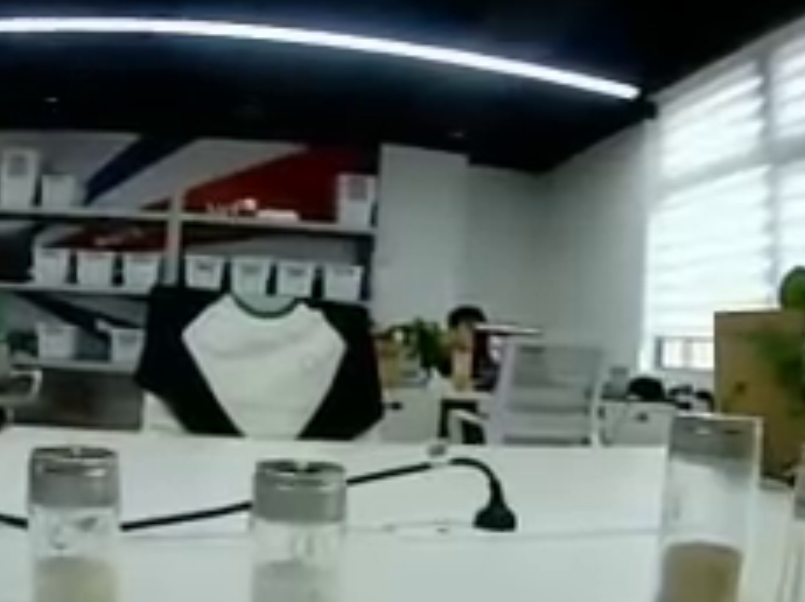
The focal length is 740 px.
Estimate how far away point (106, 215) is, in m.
4.70
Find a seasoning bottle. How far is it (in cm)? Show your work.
Position in the image: (299, 498)
Edges: (255, 557), (342, 560)
Apparent size = sqrt((342 - 255)**2 + (560 - 557)**2) = 87 px
True size ~ 3.9 cm
Distance from the camera = focal length * true size / apparent size = 740 * 3.9 / 87 = 33.2 cm
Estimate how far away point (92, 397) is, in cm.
394.7
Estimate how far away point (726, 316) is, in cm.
106.1
